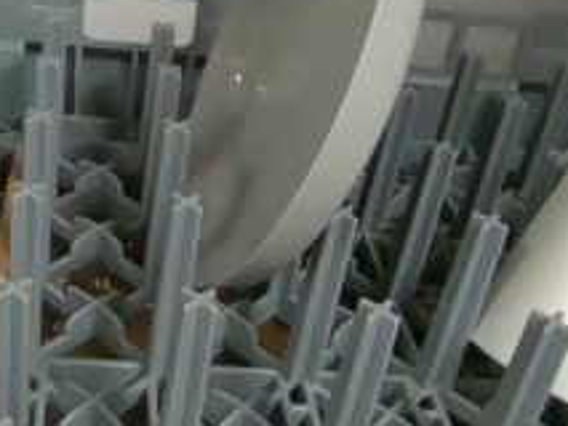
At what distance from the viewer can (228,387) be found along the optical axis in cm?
33.2

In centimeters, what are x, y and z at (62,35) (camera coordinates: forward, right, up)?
(46.0, -12.2, 9.8)

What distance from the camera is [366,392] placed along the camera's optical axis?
274 millimetres

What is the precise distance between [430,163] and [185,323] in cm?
21.2

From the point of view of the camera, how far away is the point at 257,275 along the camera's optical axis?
298mm

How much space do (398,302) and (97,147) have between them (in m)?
0.18

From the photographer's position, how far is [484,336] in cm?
33.3

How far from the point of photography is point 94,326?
1.125 feet

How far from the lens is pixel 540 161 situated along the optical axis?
51.2cm

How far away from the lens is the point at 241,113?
41.3cm

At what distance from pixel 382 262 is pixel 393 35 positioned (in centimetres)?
19.7

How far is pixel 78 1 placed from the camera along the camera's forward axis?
1.510 feet

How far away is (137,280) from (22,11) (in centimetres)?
17.5

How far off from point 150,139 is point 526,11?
233mm

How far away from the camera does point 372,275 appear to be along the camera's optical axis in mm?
442

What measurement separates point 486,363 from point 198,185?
145 mm

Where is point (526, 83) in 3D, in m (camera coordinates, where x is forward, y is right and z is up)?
(0.540, 0.142, 0.078)

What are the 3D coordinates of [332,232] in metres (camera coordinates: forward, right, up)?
(0.303, 0.015, -0.006)
